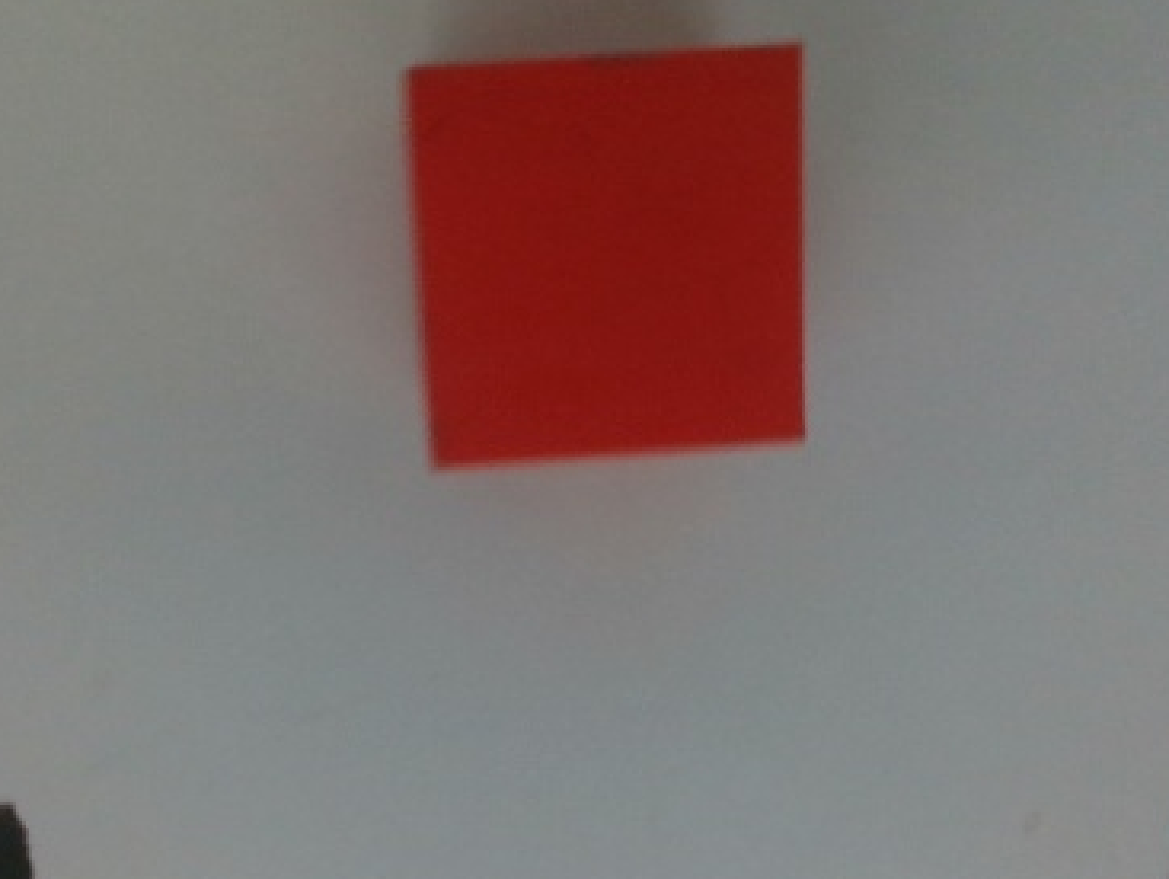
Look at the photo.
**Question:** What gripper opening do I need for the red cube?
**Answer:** 4.9 cm

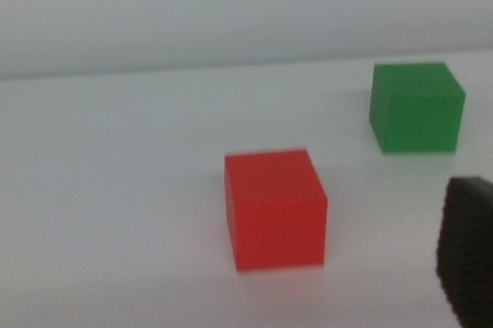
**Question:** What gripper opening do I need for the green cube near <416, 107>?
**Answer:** 6.4 cm

